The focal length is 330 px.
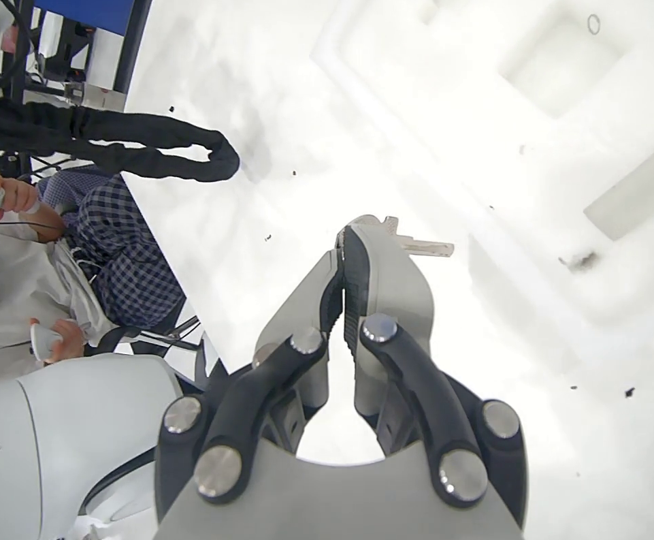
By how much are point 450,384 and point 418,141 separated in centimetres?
17.9

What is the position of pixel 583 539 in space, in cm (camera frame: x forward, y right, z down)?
(20.9, 18.0, 19.3)

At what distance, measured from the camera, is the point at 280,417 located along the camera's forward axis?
80 millimetres

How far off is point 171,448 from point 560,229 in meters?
0.200

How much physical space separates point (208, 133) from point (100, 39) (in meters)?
3.165

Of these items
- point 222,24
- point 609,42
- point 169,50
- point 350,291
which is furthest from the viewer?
point 169,50

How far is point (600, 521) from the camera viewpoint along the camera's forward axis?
0.657 ft

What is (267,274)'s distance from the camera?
0.399 m

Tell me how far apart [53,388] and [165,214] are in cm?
28.9

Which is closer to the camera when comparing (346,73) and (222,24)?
(346,73)

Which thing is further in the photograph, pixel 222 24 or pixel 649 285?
pixel 222 24

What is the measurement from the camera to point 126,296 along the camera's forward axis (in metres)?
0.855

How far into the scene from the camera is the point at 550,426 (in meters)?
0.215

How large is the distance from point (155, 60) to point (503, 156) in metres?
0.600

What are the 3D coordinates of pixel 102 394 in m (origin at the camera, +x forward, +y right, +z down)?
(0.476, -0.318, 0.175)

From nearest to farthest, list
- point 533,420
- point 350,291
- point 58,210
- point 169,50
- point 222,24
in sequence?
point 350,291
point 533,420
point 222,24
point 169,50
point 58,210

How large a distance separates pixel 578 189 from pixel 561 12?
10.1 centimetres

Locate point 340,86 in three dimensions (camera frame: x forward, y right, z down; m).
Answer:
(0.243, 0.009, -0.143)

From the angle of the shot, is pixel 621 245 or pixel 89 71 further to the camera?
pixel 89 71

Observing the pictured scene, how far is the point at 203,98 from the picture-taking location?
44.3 cm

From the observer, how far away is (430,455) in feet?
0.203

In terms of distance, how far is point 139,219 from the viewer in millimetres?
703

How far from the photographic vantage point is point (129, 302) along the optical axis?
2.836 ft
